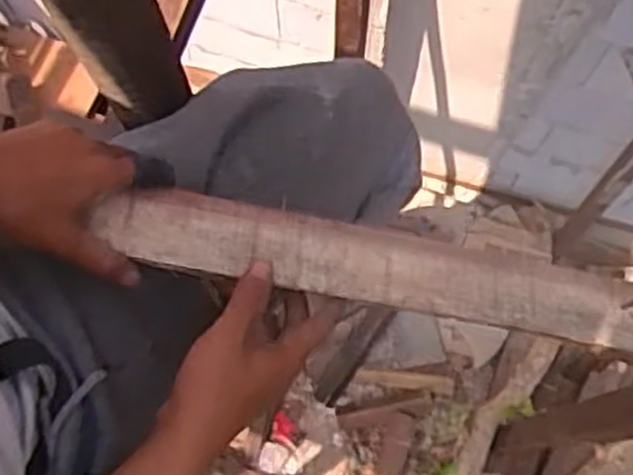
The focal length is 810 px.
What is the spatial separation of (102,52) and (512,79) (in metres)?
1.50

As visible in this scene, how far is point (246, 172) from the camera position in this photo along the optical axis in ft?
2.00

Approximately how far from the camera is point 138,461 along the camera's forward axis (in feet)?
1.52

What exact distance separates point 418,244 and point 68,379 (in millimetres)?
266

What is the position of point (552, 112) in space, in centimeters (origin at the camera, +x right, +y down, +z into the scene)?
(57.7, -30.5, 201.8)

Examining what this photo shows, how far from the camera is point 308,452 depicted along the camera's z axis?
7.664ft

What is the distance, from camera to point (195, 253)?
549 millimetres

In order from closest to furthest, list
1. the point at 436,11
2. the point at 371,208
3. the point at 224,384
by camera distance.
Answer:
the point at 224,384, the point at 371,208, the point at 436,11

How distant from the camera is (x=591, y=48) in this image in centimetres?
170.7

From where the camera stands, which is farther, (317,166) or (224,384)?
(317,166)

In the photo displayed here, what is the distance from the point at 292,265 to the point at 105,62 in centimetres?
20.2

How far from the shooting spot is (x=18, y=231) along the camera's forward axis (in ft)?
1.65

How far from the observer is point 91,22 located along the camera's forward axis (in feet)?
1.76

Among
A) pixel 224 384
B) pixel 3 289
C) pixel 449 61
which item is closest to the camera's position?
pixel 224 384

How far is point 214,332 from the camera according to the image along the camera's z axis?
0.49 m

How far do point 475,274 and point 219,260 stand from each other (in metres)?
0.19

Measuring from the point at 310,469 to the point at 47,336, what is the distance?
188.3 centimetres

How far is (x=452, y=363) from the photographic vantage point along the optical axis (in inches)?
92.93

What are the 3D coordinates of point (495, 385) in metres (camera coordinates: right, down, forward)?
(0.515, 0.426, 2.358)

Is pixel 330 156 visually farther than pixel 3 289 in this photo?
Yes

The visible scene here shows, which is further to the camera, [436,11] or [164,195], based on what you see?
[436,11]

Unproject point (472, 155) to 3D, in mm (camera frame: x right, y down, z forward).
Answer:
(453, -240, 2392)

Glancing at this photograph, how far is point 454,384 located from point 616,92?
3.137ft
